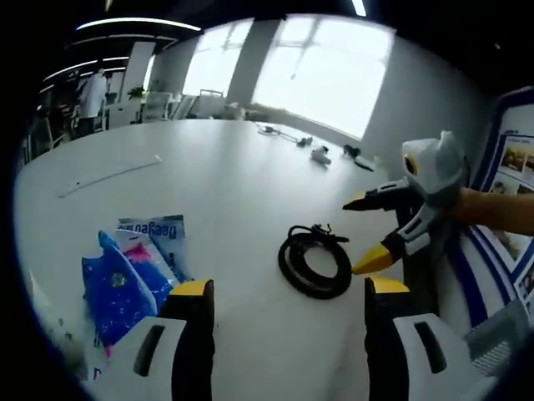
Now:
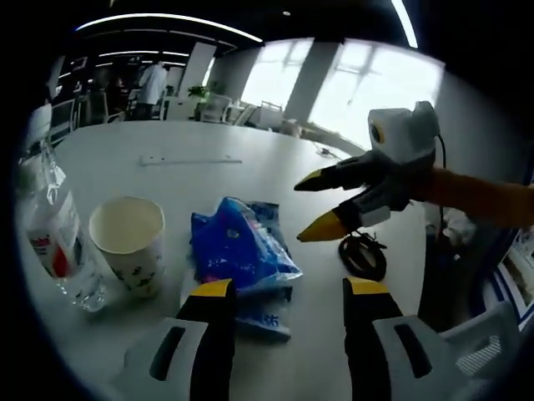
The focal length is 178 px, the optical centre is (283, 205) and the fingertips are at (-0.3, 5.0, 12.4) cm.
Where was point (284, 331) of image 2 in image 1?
out of view
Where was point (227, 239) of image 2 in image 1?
[113, 290]
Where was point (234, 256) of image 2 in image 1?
[120, 313]
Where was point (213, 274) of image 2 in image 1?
[109, 340]
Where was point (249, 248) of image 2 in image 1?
[134, 299]
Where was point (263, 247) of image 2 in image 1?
[149, 295]
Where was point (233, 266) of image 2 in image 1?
[123, 329]
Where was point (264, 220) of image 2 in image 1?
[164, 242]
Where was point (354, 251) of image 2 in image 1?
[300, 257]
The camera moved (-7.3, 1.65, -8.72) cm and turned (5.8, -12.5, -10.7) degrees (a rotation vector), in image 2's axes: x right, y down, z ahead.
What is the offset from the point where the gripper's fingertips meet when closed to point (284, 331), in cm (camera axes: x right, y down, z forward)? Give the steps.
Same point in image 1: out of view, so can't triangulate
Depth ~ 13.6 cm
Right of the camera ~ 0.2 cm
Down from the camera ~ 11.8 cm
From the fingertips = (right, down, depth) - fingertips = (0.2, 11.8, 13.6) - (-0.3, 5.0, 12.4) = (0.5, 6.8, 1.2) cm
Between the fingers? no
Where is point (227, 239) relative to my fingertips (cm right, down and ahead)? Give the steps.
Same point in image 1: (113, 290)
Lens distortion: too large to triangulate
Depth ~ 19.8 cm
Right of the camera ~ -6.5 cm
Down from the camera ~ 4.0 cm
From the fingertips = (right, down, depth) - fingertips = (-6.5, 4.0, 19.8) - (-0.3, 5.0, 12.4) = (-6.2, -1.0, 7.4) cm
Between the fingers? no
